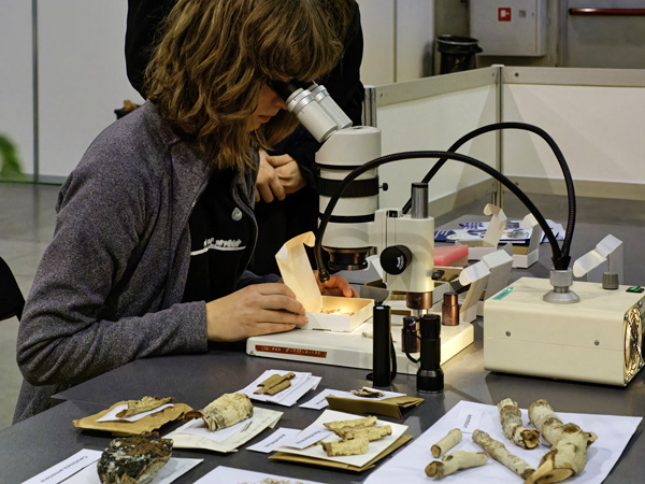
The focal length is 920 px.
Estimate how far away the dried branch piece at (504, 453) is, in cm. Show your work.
Opposite edges: (472, 431), (529, 475)
Physical size: about 8.6 cm
Size in pixels = sqrt((529 - 472)^2 + (475 - 431)^2) = 72 px
Depth = focal length * physical size / size in pixels = 920 * 8.6 / 72 = 109.9 cm
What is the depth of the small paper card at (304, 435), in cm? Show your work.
Opposite edges: (285, 447), (323, 425)
Physical size: about 5.5 cm
Size in pixels = sqrt((323 - 285)^2 + (447 - 425)^2) = 44 px
Depth = focal length * physical size / size in pixels = 920 * 5.5 / 44 = 115.0 cm
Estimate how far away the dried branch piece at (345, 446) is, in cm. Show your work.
Opposite edges: (323, 449), (369, 444)
Physical size: about 5.6 cm
Size in pixels = sqrt((369 - 323)^2 + (449 - 444)^2) = 46 px
Depth = focal length * physical size / size in pixels = 920 * 5.6 / 46 = 112.0 cm
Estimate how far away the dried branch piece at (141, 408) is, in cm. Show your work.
Opposite edges: (116, 414), (173, 399)
Physical size: about 8.0 cm
Size in pixels = sqrt((173 - 116)^2 + (414 - 399)^2) = 59 px
Depth = focal length * physical size / size in pixels = 920 * 8.0 / 59 = 124.7 cm
